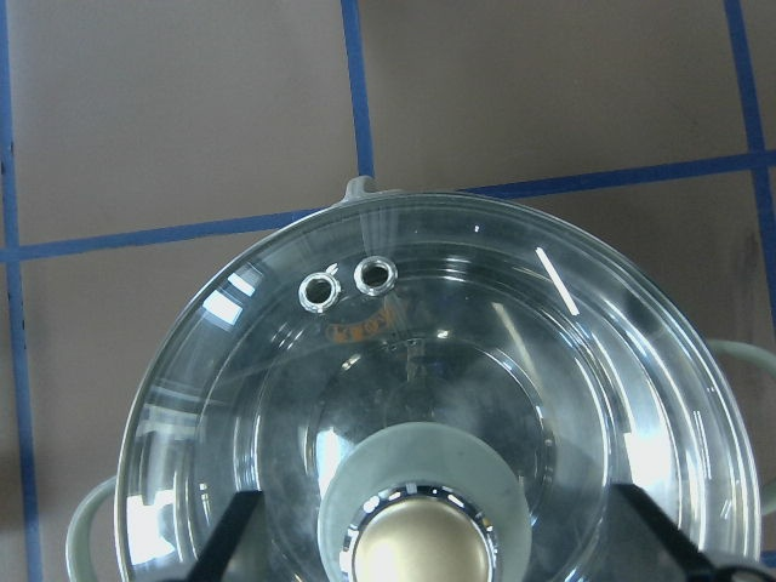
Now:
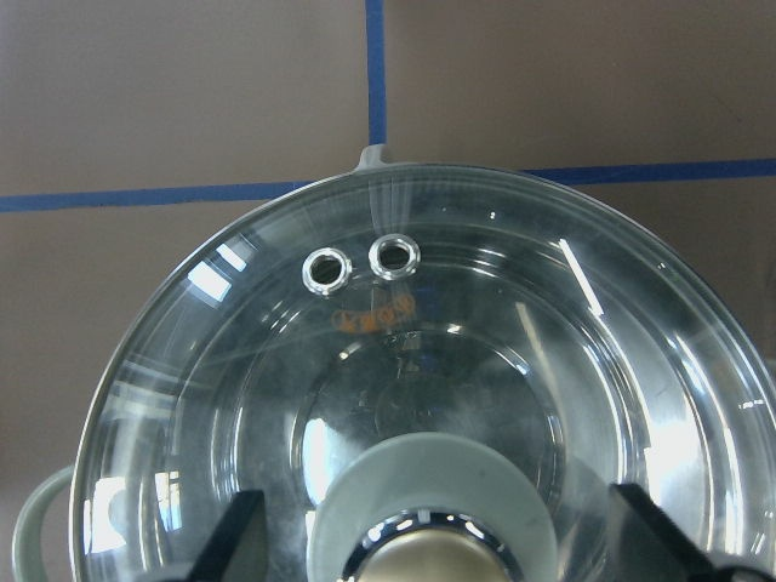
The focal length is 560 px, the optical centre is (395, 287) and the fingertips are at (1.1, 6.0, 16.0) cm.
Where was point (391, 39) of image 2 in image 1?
[371, 75]
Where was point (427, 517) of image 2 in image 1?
[414, 489]
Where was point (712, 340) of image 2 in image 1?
[668, 336]
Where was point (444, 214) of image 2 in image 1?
[421, 234]
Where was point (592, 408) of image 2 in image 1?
[575, 397]
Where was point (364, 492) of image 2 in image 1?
[362, 476]
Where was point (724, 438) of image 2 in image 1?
[686, 420]
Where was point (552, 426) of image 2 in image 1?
[540, 416]
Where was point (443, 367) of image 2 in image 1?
[436, 371]
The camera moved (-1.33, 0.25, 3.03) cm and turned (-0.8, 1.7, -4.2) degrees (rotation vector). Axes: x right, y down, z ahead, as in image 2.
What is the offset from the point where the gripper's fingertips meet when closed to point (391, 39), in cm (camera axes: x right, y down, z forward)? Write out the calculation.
In image 1: (371, 75)
Lens distortion: small
Without the rotation = (371, 75) rotated by (0.8, -1.7, 4.2) degrees = (370, 64)
Disparity in y = 64 - 39 = 25 px
Pixels from centre = 64 - 287 = -223 px
Depth = (focal length × move down - pixels from centre × move ahead) / disparity = (560 × 0.25 - (-223) × 3.03) / 25 = (140 - (-675.69)) / 25 = 815.69 / 25 = 32.6 cm
Right of the camera = (x - centre x) × depth / focal length = (391 - 395) × 32.6 / 560 = -0.2 cm
Down from the camera = (y - centre y) × depth / focal length = (39 - 287) × 32.6 / 560 = -14.4 cm
From the fingertips = (right, down, depth) - fingertips = (-0.2, -14.4, 32.6) - (1.1, 6.0, 16.0) = (-1.3, -20.4, 16.6) cm
Between the fingers? no
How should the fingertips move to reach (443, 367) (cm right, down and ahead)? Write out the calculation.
In image 1: (436, 371)
Lens distortion: small
Without the rotation = (436, 371) rotated by (0.8, -1.7, 4.2) degrees = (413, 365)
Disparity in x = 413 - 443 = -30 px
Pixels from centre = 413 - 395 = 18 px
Depth = (focal length × move right - pixels from centre × move ahead) / disparity = (560 × (-1.33) - 18 × 3.03) / (-30) = (-744.8 - 54.54) / (-30) = -799.34 / (-30) = 26.6 cm
Right of the camera = (x - centre x) × depth / focal length = (443 - 395) × 26.6 / 560 = 2.3 cm
Down from the camera = (y - centre y) × depth / focal length = (367 - 287) × 26.6 / 560 = 3.8 cm
From the fingertips = (right, down, depth) - fingertips = (2.3, 3.8, 26.6) - (1.1, 6.0, 16.0) = (1.2, -2.2, 10.6) cm
Between the fingers? no
